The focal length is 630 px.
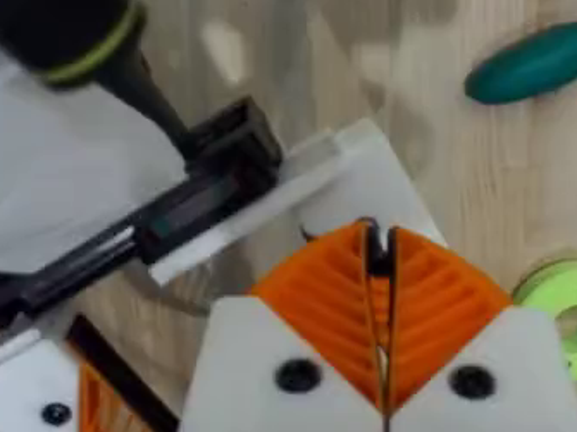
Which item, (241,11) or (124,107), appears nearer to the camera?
(124,107)

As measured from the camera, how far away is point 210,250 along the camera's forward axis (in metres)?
0.201

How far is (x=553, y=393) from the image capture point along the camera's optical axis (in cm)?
13.1

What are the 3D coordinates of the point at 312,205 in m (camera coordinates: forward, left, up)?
(0.210, -0.008, 0.003)

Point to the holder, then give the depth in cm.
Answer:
(347, 171), 20.4 cm

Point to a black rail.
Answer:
(209,171)

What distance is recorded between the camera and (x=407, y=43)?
0.371 metres

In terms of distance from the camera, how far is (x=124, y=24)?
8.9 centimetres

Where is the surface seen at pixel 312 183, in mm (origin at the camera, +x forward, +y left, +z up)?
(195, -8, 10)

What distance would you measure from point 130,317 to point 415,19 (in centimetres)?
26.2

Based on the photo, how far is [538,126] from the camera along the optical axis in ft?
1.268

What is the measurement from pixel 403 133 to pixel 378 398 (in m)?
0.271

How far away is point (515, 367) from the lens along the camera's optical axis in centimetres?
13.8

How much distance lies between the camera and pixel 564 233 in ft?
1.346

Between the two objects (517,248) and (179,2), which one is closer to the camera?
(179,2)

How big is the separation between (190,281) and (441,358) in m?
0.291

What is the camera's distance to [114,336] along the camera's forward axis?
0.432 m

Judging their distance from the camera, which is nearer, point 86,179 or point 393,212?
point 86,179

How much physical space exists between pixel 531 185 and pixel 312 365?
305 millimetres
